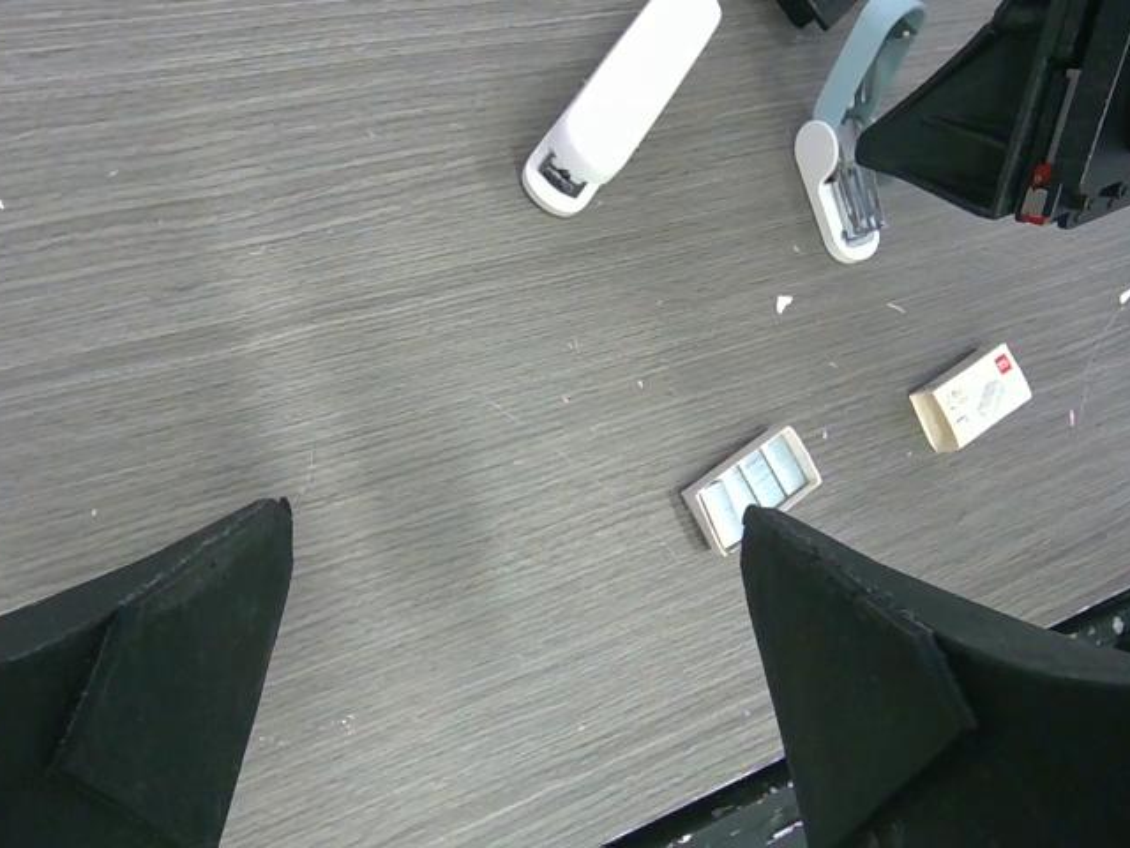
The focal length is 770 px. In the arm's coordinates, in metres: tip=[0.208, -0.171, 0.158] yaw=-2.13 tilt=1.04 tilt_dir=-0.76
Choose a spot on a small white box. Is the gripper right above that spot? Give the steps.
Small white box: pixel (977, 393)
Spot straight below the gripper: (395, 527)
Error right in the image ≈ 0.269 m
Error up in the image ≈ 0.064 m
Image right, in the arm's axes = (cos(yaw), sin(yaw)) = (cos(-2.13), sin(-2.13)) = (-0.531, -0.848)
Image up, in the arm's axes = (-sin(yaw), cos(yaw)) = (0.848, -0.531)
Move = error right × image right + error up × image up = 0.269 × (-0.531, -0.848) + 0.064 × (0.848, -0.531) = (-0.089, -0.262) m
Target = tip + move = (0.208, -0.171) + (-0.089, -0.262) = (0.119, -0.433) m
Length of the move = √((-0.089)² + (-0.262)²) = 0.277 m
Lined up (within 0.02 m)? 0.277 ≥ 0.02, so no
